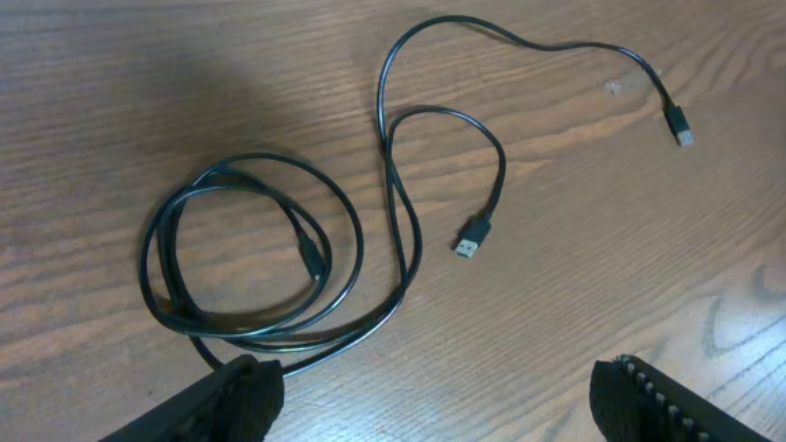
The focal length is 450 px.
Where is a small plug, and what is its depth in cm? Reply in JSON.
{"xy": [471, 236], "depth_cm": 32.6}
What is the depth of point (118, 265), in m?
0.253
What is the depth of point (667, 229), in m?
0.412
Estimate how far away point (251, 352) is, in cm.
27.0
